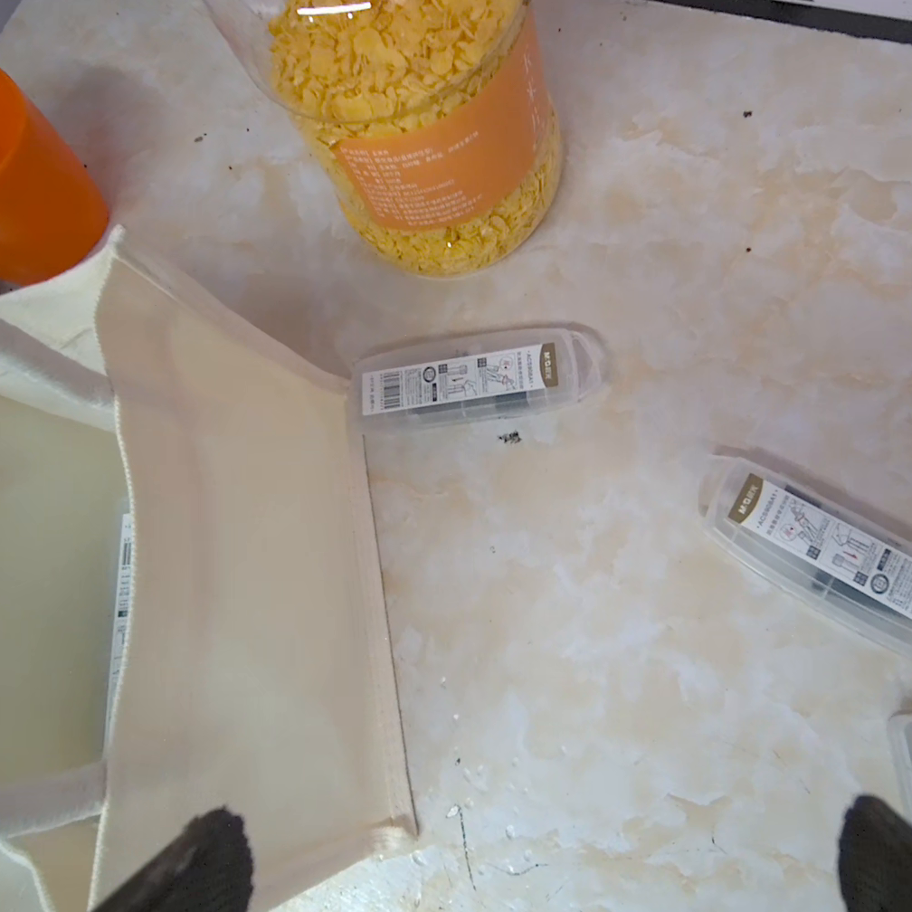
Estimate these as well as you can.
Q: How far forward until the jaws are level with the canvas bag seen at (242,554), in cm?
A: approximately 14.6 cm
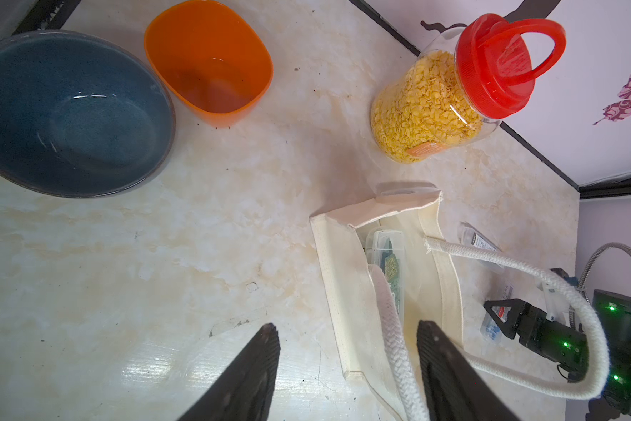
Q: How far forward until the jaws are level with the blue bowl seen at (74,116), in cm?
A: approximately 20.2 cm
